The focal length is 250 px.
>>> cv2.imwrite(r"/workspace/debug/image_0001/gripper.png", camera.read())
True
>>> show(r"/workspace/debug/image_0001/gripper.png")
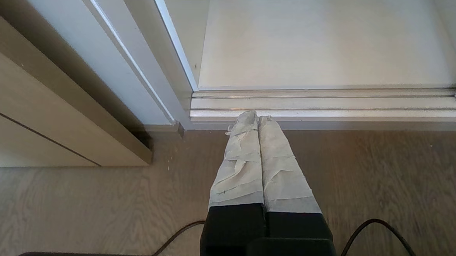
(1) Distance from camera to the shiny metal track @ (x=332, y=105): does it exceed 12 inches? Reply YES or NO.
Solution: YES
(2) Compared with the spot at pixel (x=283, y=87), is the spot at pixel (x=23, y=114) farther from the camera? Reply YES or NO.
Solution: NO
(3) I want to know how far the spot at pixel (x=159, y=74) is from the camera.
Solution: 21.9 inches
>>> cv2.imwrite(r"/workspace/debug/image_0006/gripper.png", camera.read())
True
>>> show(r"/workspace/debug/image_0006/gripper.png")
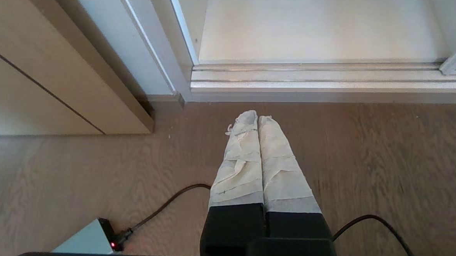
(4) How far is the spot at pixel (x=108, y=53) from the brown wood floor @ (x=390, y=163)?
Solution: 32.1 inches
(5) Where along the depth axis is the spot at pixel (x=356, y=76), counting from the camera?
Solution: 30.0 inches
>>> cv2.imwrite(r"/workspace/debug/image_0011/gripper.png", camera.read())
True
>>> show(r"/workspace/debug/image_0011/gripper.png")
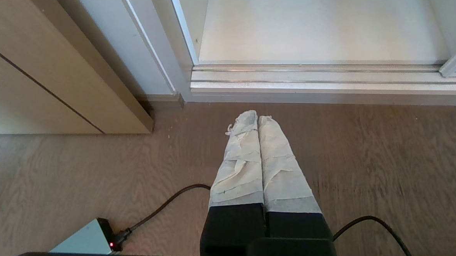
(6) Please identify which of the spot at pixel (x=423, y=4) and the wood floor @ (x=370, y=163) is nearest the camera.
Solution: the wood floor @ (x=370, y=163)
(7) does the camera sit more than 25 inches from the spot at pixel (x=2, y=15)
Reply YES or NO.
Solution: NO
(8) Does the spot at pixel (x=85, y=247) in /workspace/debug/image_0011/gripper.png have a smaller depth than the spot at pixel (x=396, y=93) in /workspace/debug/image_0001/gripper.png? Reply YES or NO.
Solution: YES
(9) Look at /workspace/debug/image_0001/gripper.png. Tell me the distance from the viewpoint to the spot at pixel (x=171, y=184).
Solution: 29.2 inches
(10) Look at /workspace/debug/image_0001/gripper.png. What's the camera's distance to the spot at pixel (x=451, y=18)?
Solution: 30.7 inches
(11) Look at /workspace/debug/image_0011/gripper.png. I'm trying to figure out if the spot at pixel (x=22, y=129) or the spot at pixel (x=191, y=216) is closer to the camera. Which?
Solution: the spot at pixel (x=191, y=216)
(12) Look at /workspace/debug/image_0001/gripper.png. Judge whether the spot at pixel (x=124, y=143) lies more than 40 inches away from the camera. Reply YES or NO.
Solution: NO
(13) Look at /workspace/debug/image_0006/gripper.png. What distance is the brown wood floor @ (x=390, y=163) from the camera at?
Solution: 28.0 inches
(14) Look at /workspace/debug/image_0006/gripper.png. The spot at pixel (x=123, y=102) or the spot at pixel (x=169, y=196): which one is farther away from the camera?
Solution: the spot at pixel (x=169, y=196)
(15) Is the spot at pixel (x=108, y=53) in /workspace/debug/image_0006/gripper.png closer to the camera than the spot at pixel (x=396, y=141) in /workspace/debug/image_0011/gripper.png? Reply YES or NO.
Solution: YES
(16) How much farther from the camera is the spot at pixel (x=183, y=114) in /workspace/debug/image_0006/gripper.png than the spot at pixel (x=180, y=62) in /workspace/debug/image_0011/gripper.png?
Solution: 5.6 inches
